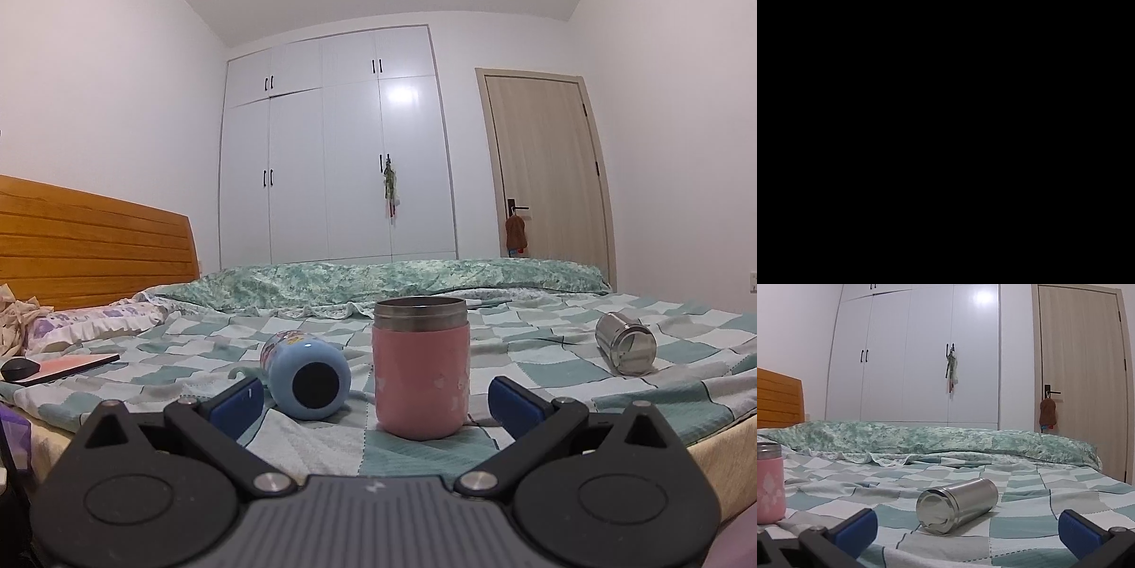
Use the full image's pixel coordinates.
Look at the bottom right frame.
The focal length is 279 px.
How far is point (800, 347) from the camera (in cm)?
210.9
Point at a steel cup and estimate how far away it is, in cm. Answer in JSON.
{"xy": [957, 505], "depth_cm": 35.7}
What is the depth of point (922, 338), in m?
2.439
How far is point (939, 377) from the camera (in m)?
2.417
